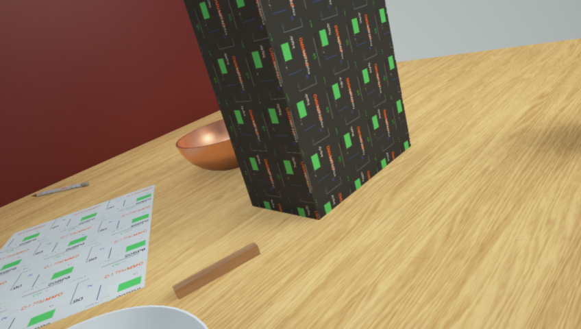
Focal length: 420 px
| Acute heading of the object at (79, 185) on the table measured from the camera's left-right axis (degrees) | 8° |
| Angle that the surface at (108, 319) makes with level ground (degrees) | 58° |
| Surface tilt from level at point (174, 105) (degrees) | 90° |
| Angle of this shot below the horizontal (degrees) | 20° |
